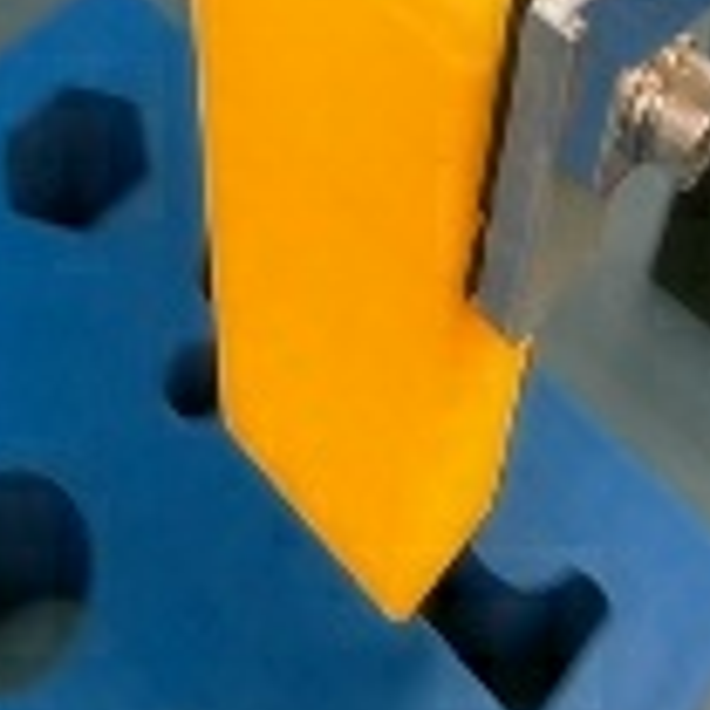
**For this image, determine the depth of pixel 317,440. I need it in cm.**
17.6

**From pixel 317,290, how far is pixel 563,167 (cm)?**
4.8

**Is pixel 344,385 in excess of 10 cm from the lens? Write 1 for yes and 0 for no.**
1

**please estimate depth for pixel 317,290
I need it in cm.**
15.5

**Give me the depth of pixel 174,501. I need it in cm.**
24.8

